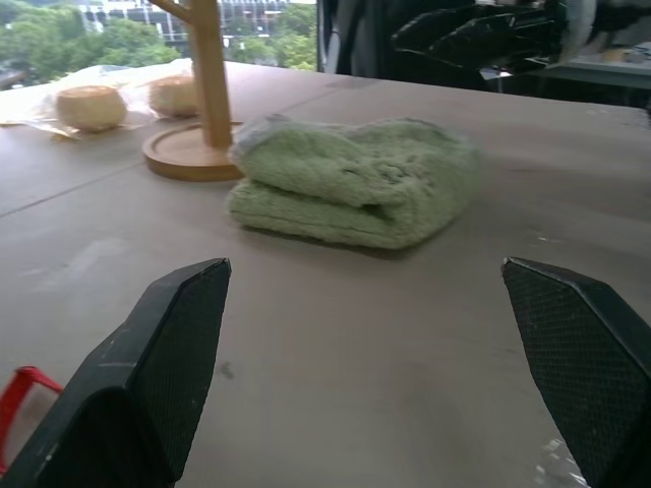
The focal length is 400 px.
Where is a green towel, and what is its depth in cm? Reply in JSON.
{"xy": [382, 183], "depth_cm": 23.7}
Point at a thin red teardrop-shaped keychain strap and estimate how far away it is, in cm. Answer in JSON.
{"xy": [27, 375], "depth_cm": 14.9}
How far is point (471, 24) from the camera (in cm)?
28.8
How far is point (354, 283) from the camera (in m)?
0.217
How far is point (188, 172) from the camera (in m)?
0.330
